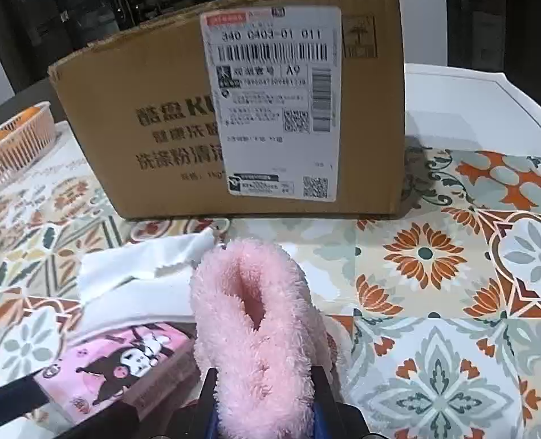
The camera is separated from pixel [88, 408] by 11.4 cm.
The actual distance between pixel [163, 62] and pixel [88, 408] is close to 18.5 cm.
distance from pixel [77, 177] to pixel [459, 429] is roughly 46.1 cm
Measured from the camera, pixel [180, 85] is 19.6 cm away.
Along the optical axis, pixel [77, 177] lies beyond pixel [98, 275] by 16.6 cm.
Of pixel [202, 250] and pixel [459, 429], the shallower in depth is pixel [459, 429].
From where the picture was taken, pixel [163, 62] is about 18.7 cm away.
